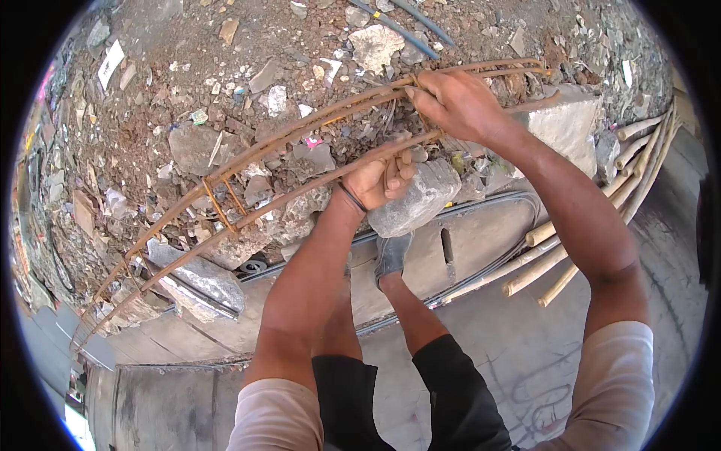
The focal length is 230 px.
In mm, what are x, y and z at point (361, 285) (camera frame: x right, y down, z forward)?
(-8, 190, 803)

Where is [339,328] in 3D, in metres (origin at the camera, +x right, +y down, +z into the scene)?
(-0.054, 0.214, 0.481)

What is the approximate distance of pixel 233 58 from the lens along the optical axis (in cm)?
20.4

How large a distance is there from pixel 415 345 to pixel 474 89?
0.541 metres

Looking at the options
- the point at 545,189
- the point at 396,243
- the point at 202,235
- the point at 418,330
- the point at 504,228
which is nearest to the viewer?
the point at 545,189

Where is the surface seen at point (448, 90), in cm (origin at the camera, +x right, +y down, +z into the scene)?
(9.2, -15.3, 20.5)

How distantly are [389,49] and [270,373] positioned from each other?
420 mm

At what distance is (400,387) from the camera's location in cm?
90.3

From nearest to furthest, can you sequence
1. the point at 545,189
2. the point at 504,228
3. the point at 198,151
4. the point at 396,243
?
1. the point at 545,189
2. the point at 198,151
3. the point at 396,243
4. the point at 504,228

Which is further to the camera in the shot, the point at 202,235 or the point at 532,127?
the point at 202,235

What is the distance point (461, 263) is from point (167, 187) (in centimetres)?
96.3

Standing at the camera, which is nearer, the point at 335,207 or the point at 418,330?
the point at 335,207

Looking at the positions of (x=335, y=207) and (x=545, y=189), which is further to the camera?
(x=335, y=207)

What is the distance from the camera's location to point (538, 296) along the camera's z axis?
0.864 metres

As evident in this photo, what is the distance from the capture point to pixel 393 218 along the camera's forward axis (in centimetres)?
44.9

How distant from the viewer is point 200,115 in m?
0.242

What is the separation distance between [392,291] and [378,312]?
0.358 meters

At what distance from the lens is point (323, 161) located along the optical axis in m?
0.364

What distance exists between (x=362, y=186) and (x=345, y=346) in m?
0.348

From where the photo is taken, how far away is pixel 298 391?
0.187 meters

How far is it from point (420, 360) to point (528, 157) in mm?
500

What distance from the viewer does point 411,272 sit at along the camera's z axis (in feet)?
2.759

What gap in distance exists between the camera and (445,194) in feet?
1.398
